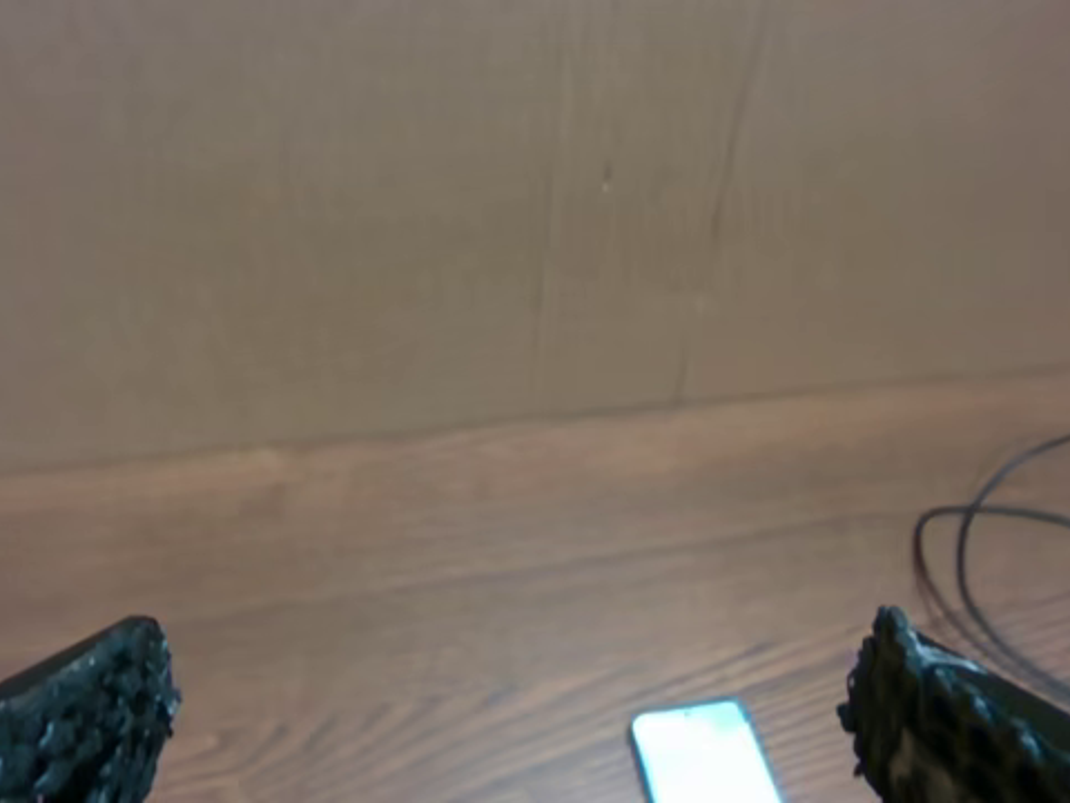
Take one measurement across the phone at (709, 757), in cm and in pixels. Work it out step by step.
Real size ~ 7.5 cm
Edge pixels: (642, 769), (761, 748)
Size in pixels = sqrt((761 - 642)**2 + (769 - 748)**2) = 121 px
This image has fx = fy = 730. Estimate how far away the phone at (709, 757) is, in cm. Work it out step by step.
Distance = focal length * real size / size in pixels = 730 * 7.5 / 121 = 45.2 cm
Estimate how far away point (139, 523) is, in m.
0.56
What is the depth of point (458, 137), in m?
0.51
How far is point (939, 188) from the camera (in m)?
0.61
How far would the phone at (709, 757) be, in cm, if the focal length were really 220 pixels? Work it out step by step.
Distance = focal length * real size / size in pixels = 220 * 7.5 / 121 = 13.6 cm
